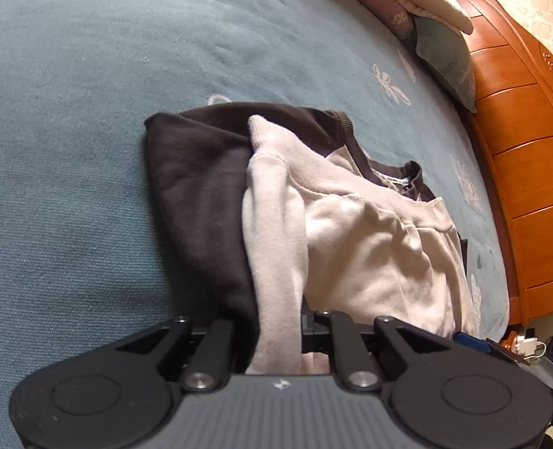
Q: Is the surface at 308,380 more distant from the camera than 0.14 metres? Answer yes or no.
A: No
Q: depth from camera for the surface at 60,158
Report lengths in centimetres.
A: About 11 centimetres
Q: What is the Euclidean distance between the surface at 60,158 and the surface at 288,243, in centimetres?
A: About 12 centimetres
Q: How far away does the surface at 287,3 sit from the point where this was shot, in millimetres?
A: About 310 millimetres
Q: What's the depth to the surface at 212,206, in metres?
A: About 0.13 metres
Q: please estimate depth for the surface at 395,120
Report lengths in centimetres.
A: About 39 centimetres
